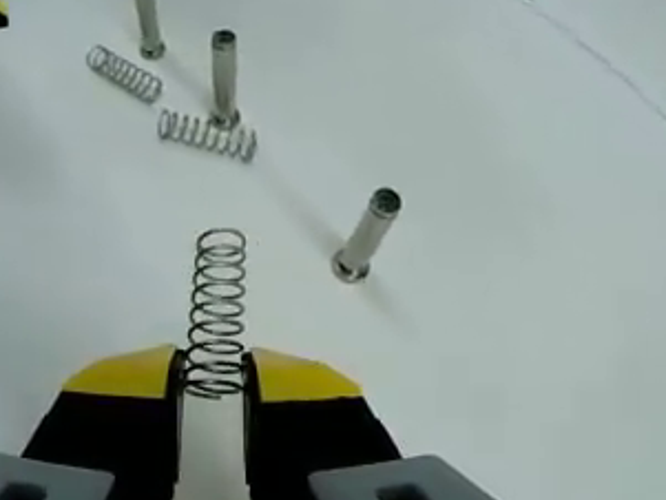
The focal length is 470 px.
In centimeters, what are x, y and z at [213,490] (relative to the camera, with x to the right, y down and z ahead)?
(-4.0, 9.8, 16.6)

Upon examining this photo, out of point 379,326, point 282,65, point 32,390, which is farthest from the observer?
point 282,65

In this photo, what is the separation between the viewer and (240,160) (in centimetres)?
23.5

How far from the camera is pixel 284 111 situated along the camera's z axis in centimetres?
25.5

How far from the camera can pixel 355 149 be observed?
0.252 metres

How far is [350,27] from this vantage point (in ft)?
0.986

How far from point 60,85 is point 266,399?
24.2 cm

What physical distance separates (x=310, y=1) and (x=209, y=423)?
0.286 meters

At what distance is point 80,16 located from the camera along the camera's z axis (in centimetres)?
26.4

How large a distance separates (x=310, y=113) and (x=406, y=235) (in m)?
0.088

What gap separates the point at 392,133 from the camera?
262mm

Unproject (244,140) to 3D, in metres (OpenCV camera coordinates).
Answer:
(-0.045, -0.057, 0.235)

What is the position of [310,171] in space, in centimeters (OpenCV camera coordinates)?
(-1.1, -4.0, 24.0)

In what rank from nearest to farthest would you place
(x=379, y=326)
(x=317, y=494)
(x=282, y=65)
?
(x=317, y=494) → (x=379, y=326) → (x=282, y=65)

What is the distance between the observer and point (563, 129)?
0.295 meters

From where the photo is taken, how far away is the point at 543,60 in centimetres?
32.8

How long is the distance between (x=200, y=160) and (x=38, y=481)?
19.8 cm

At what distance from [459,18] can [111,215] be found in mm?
295

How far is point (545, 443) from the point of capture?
200mm

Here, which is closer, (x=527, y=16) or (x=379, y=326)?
(x=379, y=326)

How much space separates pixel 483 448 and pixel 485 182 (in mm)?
143

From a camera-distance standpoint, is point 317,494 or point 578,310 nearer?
point 317,494
